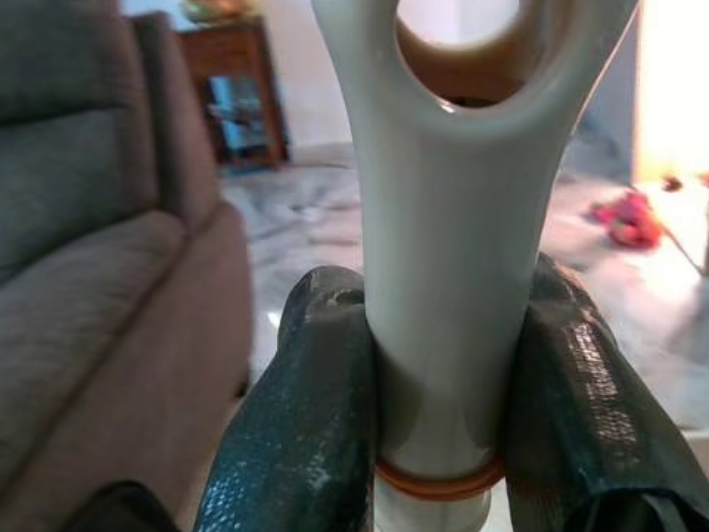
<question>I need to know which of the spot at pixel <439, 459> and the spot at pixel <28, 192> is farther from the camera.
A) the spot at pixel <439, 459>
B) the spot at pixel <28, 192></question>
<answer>B) the spot at pixel <28, 192></answer>
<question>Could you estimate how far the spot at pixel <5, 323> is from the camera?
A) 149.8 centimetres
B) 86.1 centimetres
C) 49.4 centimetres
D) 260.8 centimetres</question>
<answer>B) 86.1 centimetres</answer>
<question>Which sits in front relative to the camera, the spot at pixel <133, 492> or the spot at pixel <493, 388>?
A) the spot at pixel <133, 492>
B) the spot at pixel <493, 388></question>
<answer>B) the spot at pixel <493, 388></answer>
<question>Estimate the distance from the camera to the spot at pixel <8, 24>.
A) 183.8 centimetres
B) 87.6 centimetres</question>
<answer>B) 87.6 centimetres</answer>
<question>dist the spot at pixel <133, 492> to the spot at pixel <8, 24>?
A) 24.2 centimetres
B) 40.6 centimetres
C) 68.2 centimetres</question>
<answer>C) 68.2 centimetres</answer>
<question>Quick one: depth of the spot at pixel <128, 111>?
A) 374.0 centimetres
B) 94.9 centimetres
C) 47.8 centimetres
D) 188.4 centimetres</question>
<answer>B) 94.9 centimetres</answer>
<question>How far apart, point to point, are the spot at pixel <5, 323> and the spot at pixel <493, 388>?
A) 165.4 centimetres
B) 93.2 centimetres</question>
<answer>B) 93.2 centimetres</answer>
